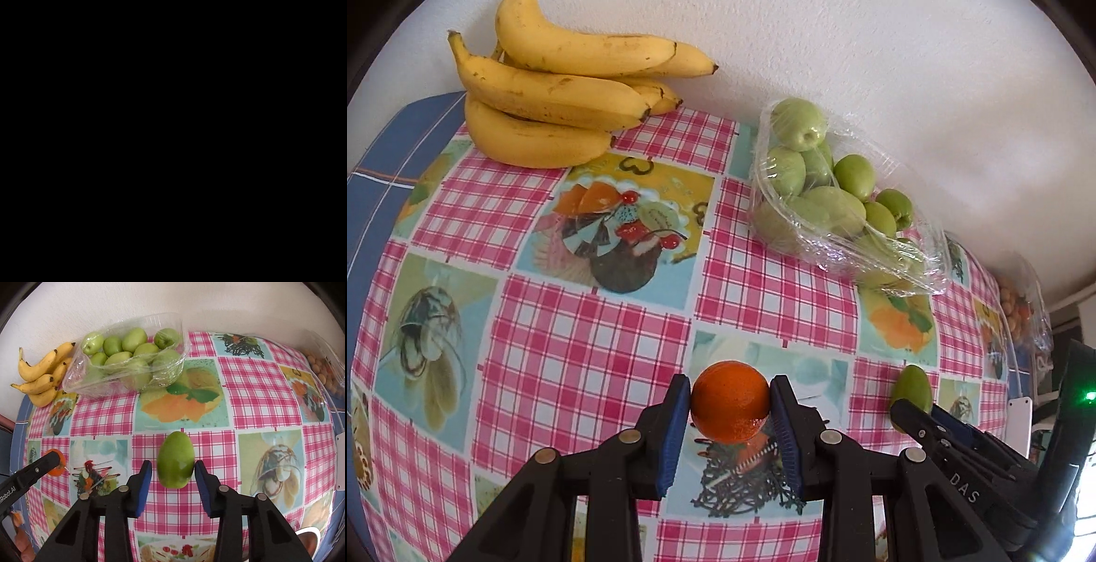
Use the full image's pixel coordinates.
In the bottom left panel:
When point <71, 366> and point <206, 340> are compared by distance to the camera, the closer is point <71, 366>.
Depth-wise, of the loose green oval fruit @ <175, 459> and point <205, 441>, the nearer is the loose green oval fruit @ <175, 459>.
The camera depth at point <93, 370> is 5.3 inches.
Measured in 3D, the distance from the loose green oval fruit @ <175, 459> to point <206, 340> is 8.3 inches.
Along the camera's viewing axis, point <162, 370> is 5.1 inches out.
Measured from the camera, point <180, 318> is 6.7 inches away.
The picture puts point <248, 435> at a depth of 5.5 inches.
A straight line from point <205, 441> to point <93, 370> would be 6.5 inches long.
